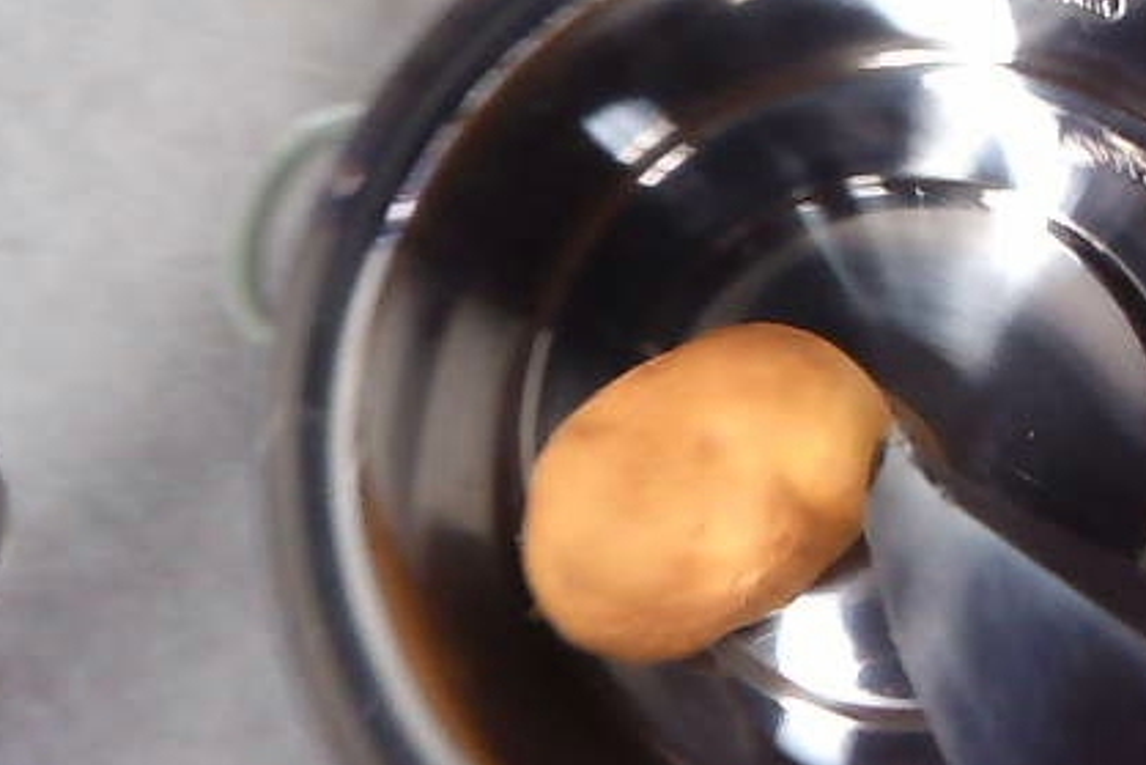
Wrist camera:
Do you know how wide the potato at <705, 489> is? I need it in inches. 2.3 in
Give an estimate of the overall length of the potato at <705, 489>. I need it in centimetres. 8.9 cm
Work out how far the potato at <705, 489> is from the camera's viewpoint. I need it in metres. 0.257 m
